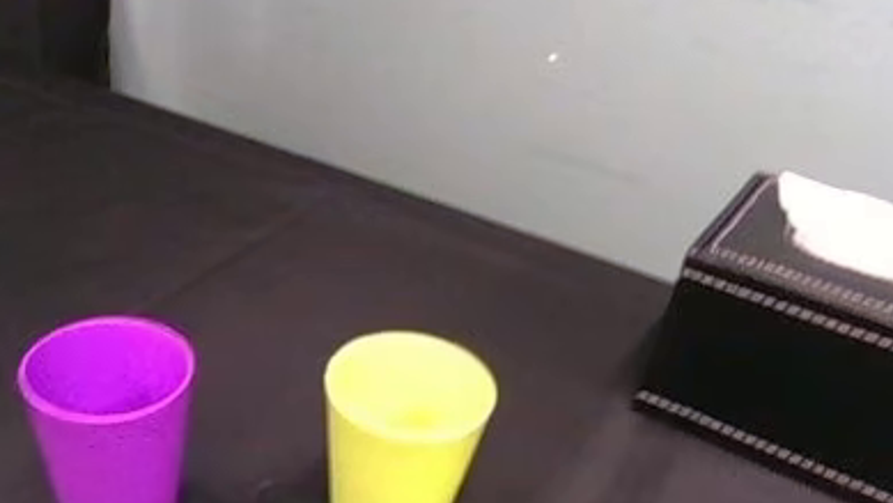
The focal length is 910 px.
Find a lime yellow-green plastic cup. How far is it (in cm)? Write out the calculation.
Pixel: (412, 396)
Opposite edges: (329, 451), (474, 451)
Apparent size = 474 - 329 = 145 px
Physical size ≈ 5.4 cm
Depth = focal length × physical size / apparent size = 910 × 5.4 / 145 = 33.9 cm
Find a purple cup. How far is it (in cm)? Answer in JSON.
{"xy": [106, 382], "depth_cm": 37.2}
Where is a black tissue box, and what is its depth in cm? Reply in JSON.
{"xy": [887, 393], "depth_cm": 38.9}
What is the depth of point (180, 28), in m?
1.076
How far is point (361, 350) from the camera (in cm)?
35.7
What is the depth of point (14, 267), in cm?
54.6
